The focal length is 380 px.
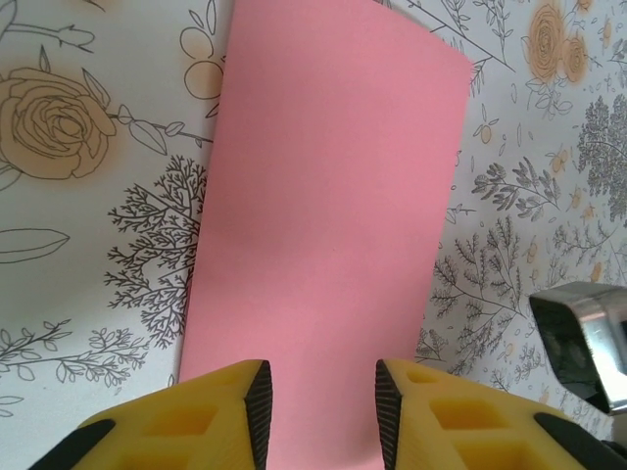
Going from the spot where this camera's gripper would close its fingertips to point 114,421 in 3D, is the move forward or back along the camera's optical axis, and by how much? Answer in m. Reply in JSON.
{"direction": "back", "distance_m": 0.031}

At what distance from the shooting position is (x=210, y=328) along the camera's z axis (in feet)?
0.409

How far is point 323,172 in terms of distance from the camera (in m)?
0.139

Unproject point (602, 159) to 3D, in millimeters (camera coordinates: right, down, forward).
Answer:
(228, -61, 301)

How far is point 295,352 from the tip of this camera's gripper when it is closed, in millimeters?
52

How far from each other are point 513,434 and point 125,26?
0.410 ft

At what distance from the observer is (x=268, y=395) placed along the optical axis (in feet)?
0.296

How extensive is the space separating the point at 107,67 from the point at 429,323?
6.96 inches

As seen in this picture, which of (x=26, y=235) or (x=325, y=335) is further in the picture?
(x=325, y=335)

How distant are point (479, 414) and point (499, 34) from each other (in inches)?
7.77

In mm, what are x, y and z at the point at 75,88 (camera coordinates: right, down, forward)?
(-61, -37, 96)

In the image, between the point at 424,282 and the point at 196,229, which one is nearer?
the point at 196,229

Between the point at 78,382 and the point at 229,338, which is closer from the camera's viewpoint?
the point at 78,382

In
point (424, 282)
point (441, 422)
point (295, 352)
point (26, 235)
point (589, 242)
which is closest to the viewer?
point (441, 422)

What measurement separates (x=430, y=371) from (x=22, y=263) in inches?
4.01

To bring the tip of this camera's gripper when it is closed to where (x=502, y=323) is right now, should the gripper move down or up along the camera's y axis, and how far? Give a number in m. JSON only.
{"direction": "down", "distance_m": 0.023}

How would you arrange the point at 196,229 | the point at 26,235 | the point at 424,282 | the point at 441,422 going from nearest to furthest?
the point at 441,422
the point at 26,235
the point at 196,229
the point at 424,282

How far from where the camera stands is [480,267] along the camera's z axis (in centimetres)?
22.0

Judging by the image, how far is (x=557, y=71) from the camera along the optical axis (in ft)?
0.778

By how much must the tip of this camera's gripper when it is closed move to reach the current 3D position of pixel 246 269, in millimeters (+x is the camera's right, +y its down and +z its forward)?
(-26, -23, 36)

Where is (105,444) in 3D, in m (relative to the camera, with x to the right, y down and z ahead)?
(-0.032, 0.031, 0.057)

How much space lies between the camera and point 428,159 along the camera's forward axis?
0.168 meters

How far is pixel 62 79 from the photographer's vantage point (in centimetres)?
9.4

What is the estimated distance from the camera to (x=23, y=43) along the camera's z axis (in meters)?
0.089

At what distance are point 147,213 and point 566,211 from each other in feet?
0.936

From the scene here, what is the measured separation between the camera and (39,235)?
0.096 metres

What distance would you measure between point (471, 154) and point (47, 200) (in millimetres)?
184
